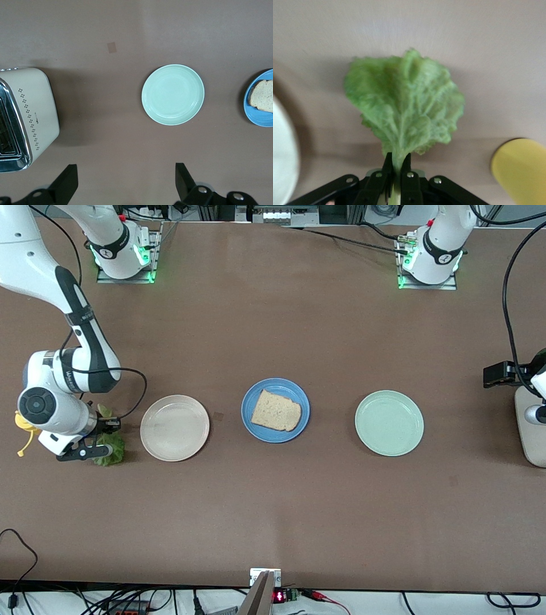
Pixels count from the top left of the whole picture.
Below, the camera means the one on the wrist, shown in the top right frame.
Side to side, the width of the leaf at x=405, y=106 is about 3.8 inches.
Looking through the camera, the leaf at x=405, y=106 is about 5.7 inches away.
